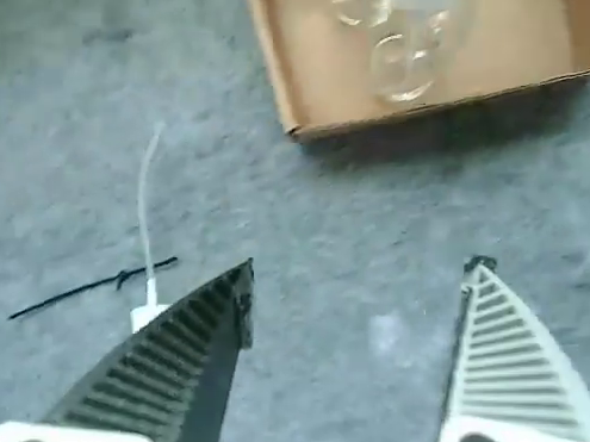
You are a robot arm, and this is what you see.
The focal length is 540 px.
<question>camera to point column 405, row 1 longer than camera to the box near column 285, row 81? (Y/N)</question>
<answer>N</answer>
